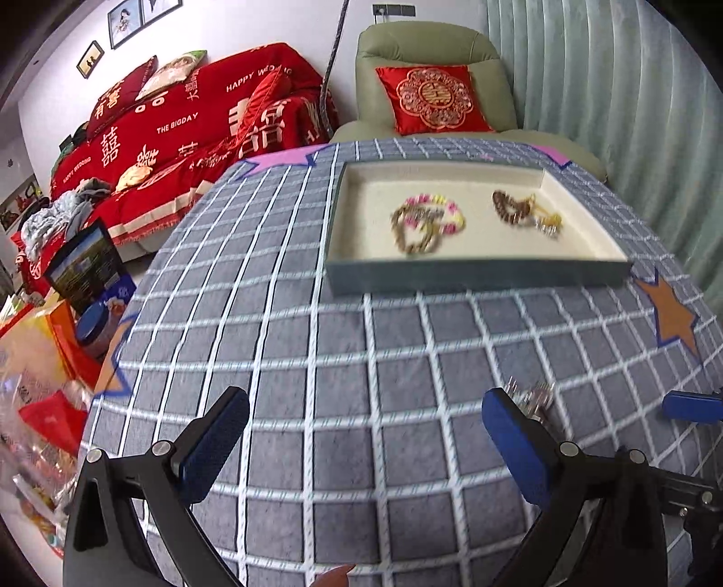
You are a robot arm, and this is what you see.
As far as I can tell, pixel x=216, y=133 is 1146 millimeters from the camera.
The z-distance from the camera to pixel x=394, y=398 is 158 millimeters.
Pixel x=371, y=484 lies at a distance from pixel x=394, y=398 of about 53 millimeters.
